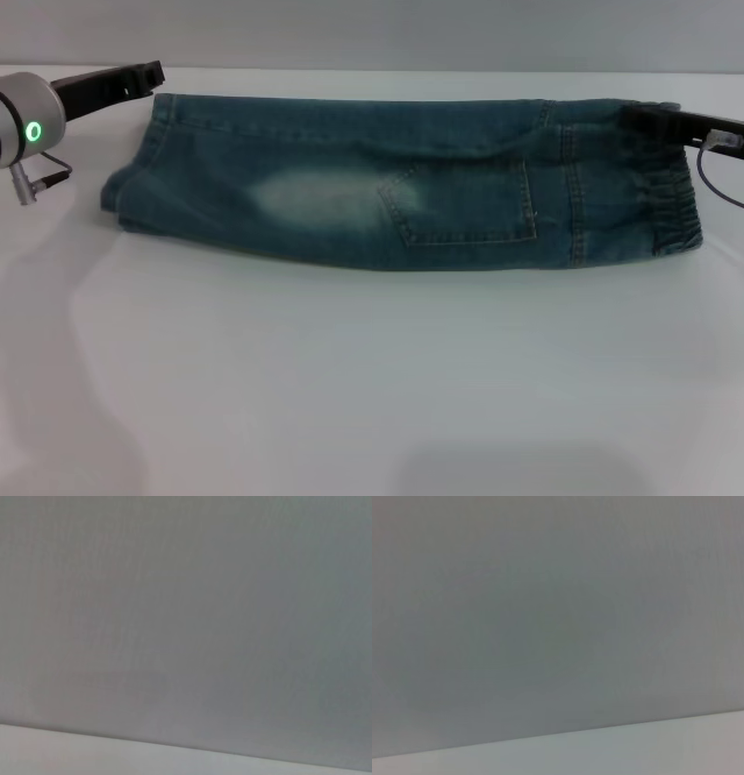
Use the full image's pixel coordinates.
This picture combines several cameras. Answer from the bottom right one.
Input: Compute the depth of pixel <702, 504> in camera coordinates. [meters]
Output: 0.210 meters
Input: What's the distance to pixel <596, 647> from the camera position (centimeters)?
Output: 28.4 centimeters
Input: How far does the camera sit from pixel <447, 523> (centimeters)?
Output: 23.8 centimeters
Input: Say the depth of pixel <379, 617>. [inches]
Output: 11.7 inches
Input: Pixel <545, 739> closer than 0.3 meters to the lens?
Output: nope
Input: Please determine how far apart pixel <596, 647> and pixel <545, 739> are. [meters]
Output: 0.114 meters
